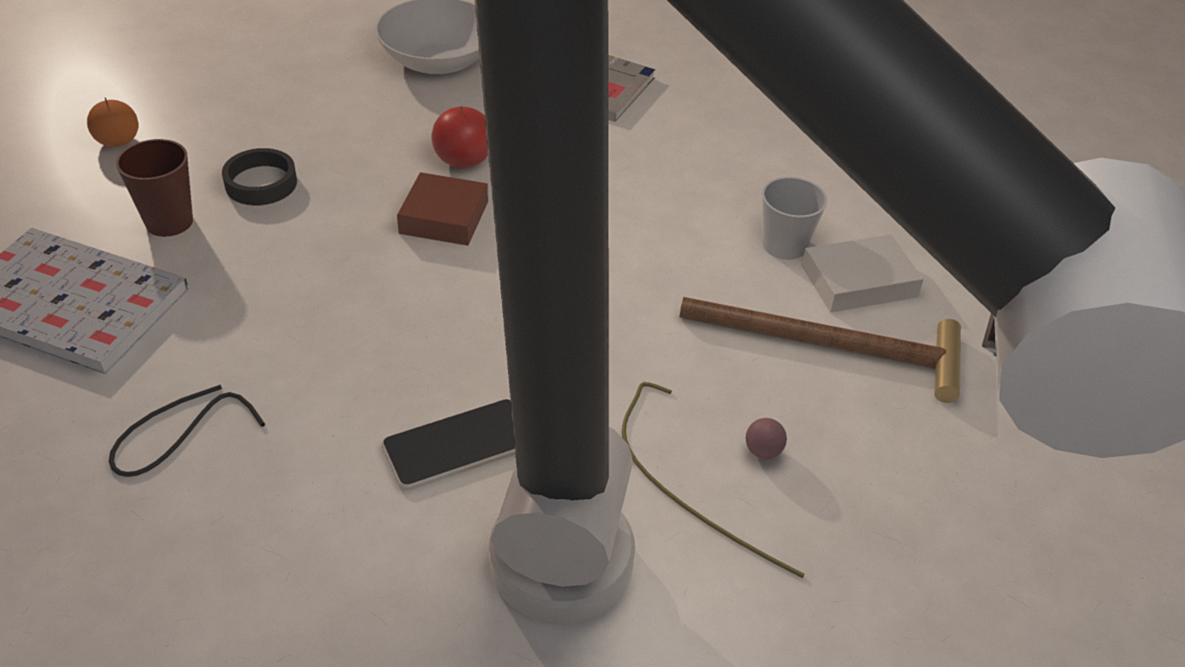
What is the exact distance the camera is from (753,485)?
3.831ft

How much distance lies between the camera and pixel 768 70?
1.868 feet

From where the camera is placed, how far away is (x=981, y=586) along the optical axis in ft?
3.585

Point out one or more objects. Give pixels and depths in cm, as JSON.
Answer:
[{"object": "cup", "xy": [161, 193], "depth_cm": 134.9}, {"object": "bowl", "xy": [431, 35], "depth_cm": 175.0}]

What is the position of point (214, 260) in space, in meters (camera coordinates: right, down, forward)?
(-0.456, -0.088, 1.377)

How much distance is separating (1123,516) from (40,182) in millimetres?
1344

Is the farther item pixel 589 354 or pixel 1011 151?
pixel 589 354

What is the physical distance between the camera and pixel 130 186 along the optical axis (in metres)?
1.343

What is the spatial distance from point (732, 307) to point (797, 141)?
1.299 feet

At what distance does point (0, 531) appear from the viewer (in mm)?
1088

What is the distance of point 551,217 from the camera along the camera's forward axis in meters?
0.749

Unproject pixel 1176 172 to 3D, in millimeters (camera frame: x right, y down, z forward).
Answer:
(816, -225, 1594)

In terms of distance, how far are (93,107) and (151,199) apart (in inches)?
9.45

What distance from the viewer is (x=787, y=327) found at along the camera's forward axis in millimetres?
1304

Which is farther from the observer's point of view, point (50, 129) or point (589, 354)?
point (50, 129)

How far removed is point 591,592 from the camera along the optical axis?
102.8cm

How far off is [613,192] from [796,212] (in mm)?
241

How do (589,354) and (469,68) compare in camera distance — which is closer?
(589,354)
